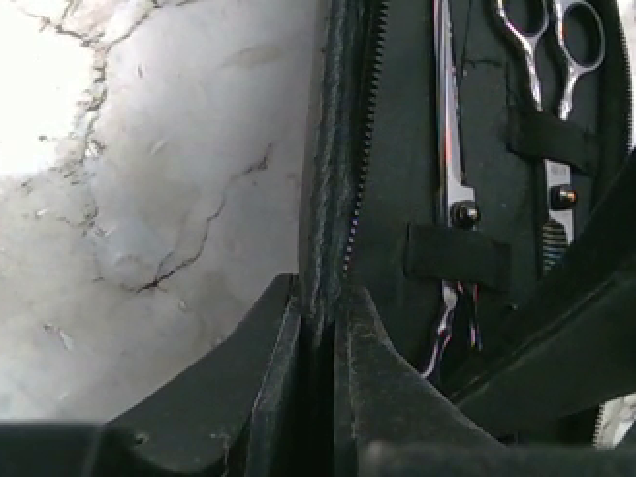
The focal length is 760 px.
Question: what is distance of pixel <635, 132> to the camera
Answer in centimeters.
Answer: The z-distance from the camera to pixel <635, 132> is 29.3 centimeters.

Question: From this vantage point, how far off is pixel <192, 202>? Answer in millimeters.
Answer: Pixel <192, 202> lies at roughly 195 millimeters from the camera.

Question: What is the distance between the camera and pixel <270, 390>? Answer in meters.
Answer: Relative to the camera, pixel <270, 390> sits at a depth of 0.092 meters.

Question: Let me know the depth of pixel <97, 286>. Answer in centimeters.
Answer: From the lens, pixel <97, 286> is about 18.1 centimeters away.

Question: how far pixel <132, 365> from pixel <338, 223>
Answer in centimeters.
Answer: The straight-line distance between pixel <132, 365> and pixel <338, 223> is 7.8 centimeters.

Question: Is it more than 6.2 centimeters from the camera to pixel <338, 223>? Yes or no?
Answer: Yes.

